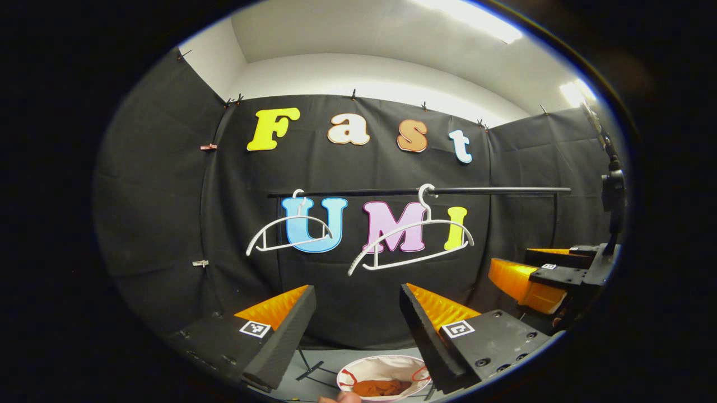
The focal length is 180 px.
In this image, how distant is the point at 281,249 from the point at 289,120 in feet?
2.736

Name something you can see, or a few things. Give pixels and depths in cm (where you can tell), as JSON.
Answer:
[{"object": "hamper", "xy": [367, 366]}, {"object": "rail", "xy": [404, 191], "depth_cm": 42.9}]

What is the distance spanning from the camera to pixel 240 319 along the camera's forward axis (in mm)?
67

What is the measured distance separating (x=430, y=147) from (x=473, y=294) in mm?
1312

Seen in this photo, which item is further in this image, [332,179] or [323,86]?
[323,86]

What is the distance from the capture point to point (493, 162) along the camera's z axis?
1096mm

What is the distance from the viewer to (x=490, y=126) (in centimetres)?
125.6

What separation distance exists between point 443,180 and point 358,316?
109.7 cm

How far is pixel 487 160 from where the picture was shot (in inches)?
44.36

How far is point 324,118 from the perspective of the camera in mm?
961

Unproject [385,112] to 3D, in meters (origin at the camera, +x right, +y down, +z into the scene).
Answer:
(0.187, -0.715, 1.053)

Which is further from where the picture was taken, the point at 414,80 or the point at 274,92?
the point at 414,80

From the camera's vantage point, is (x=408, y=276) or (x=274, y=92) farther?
(x=274, y=92)

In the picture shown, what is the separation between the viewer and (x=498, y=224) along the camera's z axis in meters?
1.012

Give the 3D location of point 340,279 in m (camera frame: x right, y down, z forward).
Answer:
(-0.088, 0.432, 0.845)

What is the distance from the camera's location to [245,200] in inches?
32.06

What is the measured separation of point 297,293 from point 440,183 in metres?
1.121

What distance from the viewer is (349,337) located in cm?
85.1
